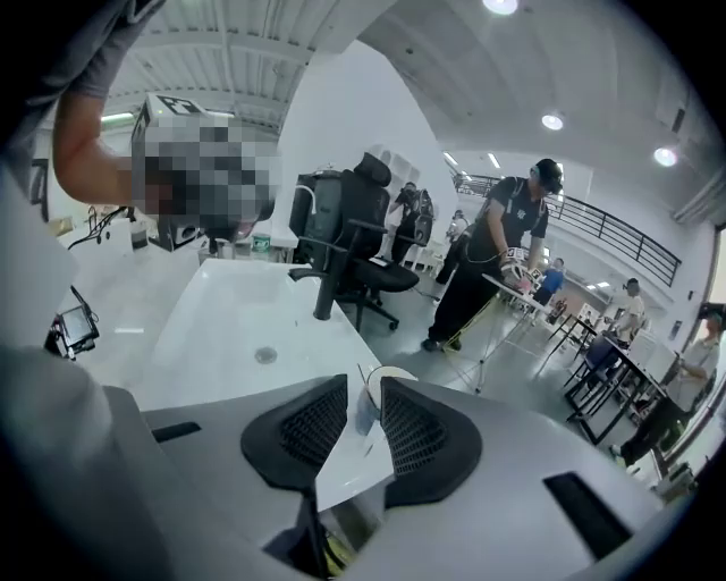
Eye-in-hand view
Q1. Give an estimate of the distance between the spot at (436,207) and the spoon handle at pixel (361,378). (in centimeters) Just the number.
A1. 412.9

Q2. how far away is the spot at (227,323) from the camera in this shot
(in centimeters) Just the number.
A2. 31.5

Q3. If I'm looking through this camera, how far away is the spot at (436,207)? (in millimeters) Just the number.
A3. 3472

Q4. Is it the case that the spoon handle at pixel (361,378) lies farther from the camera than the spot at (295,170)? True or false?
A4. False.

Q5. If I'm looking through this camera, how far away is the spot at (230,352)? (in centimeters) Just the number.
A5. 26.6

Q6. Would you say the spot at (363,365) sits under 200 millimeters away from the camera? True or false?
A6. False.

